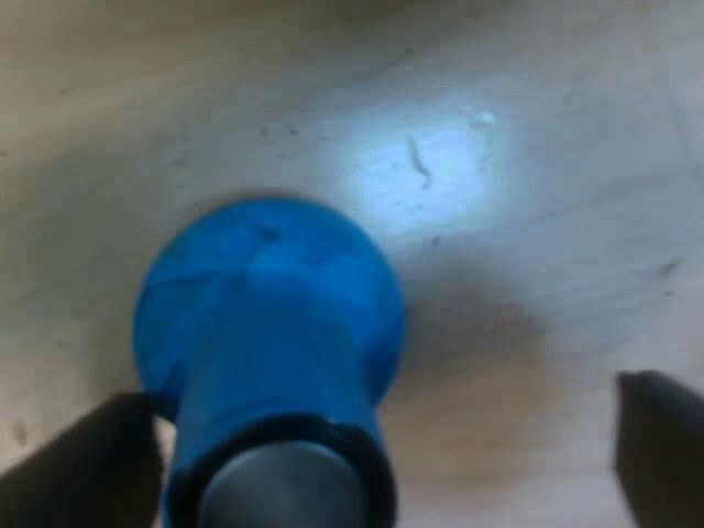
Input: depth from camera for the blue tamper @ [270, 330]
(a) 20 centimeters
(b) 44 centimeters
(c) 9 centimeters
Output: (c)
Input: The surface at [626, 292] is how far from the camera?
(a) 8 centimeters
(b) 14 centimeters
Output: (b)
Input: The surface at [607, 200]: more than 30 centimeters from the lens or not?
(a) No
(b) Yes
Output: (a)
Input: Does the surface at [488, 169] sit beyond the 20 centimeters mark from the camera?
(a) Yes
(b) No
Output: (b)
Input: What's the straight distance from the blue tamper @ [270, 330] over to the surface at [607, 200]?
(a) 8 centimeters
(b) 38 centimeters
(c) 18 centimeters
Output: (a)
